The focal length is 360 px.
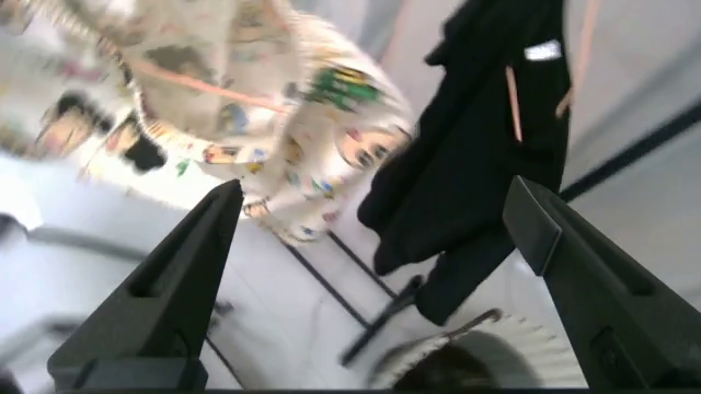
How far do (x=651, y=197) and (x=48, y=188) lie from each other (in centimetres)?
183.6

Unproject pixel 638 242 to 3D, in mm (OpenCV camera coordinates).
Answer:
(927, 142, 1112)

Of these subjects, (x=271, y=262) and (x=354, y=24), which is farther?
(x=354, y=24)

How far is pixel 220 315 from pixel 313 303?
0.951 ft

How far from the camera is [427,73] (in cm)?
139.1

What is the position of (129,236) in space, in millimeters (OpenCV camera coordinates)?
(-687, 123, 1107)

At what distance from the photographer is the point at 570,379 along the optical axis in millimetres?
832

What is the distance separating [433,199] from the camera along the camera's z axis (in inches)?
23.15

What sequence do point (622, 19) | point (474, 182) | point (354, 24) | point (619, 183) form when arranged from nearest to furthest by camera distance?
point (474, 182) → point (622, 19) → point (619, 183) → point (354, 24)

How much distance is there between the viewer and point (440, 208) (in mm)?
571

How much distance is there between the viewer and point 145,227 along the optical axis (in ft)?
3.717

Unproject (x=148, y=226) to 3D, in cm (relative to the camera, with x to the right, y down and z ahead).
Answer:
(-64.5, 9.1, 113.8)

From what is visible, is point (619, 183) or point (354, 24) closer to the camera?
point (619, 183)

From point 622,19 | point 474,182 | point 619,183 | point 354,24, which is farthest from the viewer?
point 354,24

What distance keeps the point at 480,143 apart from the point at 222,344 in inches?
36.53

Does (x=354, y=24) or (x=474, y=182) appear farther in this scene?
(x=354, y=24)

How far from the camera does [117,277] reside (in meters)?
1.038

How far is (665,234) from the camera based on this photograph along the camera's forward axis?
1.043 meters

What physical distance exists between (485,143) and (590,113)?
0.763 metres

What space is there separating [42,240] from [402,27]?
1412 millimetres

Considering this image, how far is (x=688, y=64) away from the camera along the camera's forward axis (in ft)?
2.649

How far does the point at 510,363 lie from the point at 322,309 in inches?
22.62

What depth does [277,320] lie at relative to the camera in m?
1.111
